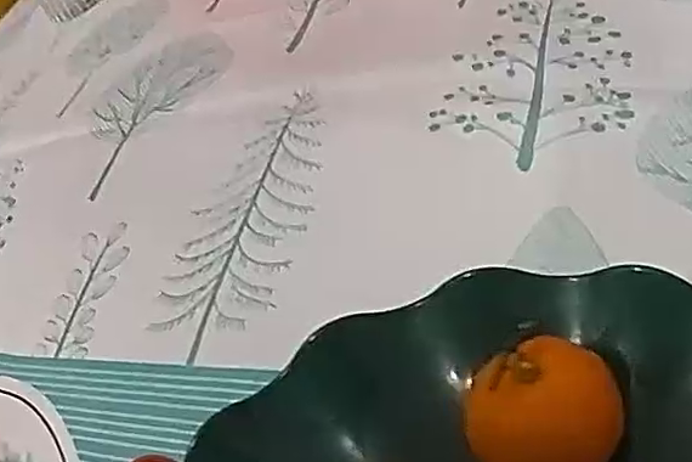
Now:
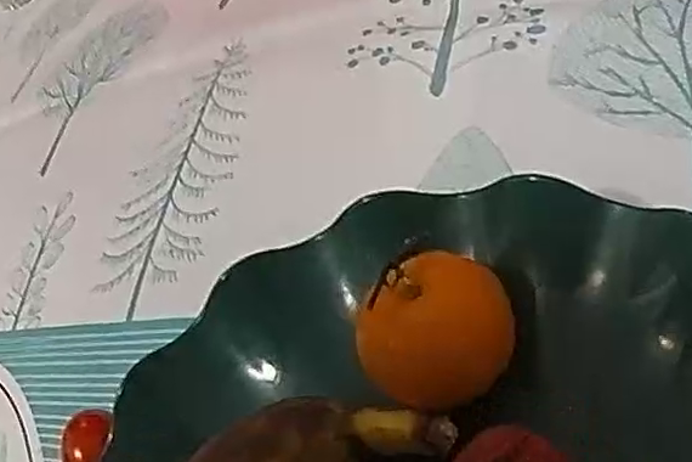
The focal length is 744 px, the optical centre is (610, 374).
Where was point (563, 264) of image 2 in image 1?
[668, 355]
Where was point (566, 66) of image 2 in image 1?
[654, 154]
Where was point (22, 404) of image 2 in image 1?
[64, 437]
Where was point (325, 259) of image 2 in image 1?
[423, 329]
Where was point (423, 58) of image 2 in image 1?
[509, 131]
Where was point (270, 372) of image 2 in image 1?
[357, 438]
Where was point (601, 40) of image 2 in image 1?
[689, 132]
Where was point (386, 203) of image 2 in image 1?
[490, 279]
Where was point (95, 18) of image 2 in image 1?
[151, 44]
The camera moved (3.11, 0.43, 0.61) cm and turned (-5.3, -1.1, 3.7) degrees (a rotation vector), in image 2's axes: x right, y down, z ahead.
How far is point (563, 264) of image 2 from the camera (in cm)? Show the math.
Match in image 1: (668, 355)
Lens distortion: small
Without the rotation = (668, 355) rotated by (5.3, 1.1, -3.7) degrees = (679, 282)
Shift in x = 679 - 563 = 116 px
Pixels from centre = 679 - 610 = 69 px
Depth = (focal length * move right - pixels from centre * move ahead) / shift = (744 * 3.11 - 69 * 0.61) / 116 = (2313.84 - 42.09) / 116 = 2271.75 / 116 = 19.6 cm
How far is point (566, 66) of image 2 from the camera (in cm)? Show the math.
Match in image 1: (654, 154)
Lens distortion: too large to triangulate
Depth by eye ≈ 24.8 cm
